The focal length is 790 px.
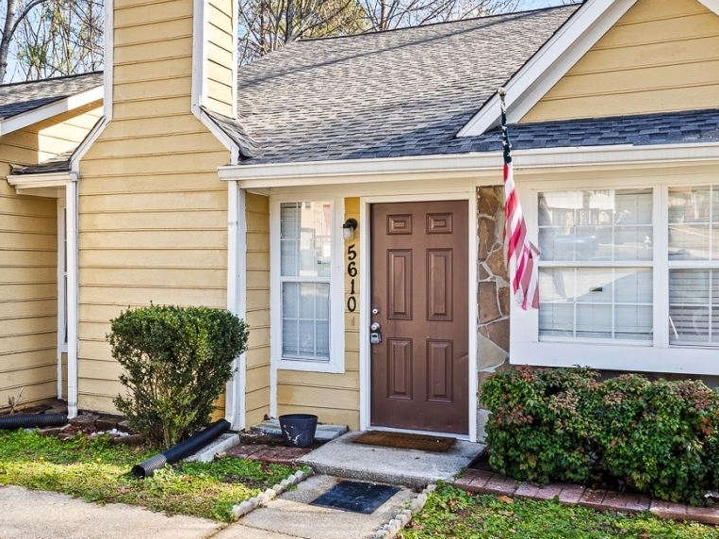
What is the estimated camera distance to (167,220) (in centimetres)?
750

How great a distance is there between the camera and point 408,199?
7385 mm

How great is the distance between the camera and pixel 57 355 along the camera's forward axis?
28.4 feet

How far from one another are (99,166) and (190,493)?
12.4 feet

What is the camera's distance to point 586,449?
5.91m

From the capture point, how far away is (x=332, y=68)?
10.3 metres

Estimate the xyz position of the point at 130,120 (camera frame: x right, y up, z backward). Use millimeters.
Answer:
(-2322, 1500, -7655)

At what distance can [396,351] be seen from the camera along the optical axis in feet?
24.4

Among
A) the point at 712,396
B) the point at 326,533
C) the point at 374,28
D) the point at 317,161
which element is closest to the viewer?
the point at 326,533

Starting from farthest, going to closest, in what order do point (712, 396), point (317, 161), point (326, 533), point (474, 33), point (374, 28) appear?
point (374, 28) > point (474, 33) > point (317, 161) > point (712, 396) > point (326, 533)

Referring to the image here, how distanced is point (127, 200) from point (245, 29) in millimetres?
11588

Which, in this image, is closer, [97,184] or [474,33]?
[97,184]

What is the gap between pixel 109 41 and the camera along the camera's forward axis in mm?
7691

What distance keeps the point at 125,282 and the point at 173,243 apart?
667 mm

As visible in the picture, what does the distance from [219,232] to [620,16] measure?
3.88m

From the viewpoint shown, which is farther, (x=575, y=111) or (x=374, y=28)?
(x=374, y=28)

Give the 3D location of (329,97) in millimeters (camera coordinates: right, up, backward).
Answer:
(-398, 1964, -9066)

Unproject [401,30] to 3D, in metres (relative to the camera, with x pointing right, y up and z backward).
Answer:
(0.53, 3.42, -11.54)

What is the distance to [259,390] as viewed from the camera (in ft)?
24.8

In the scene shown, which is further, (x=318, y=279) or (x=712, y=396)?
(x=318, y=279)

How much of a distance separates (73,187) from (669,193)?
17.8ft

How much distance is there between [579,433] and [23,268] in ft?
19.4

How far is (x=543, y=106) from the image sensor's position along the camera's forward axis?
7081 millimetres
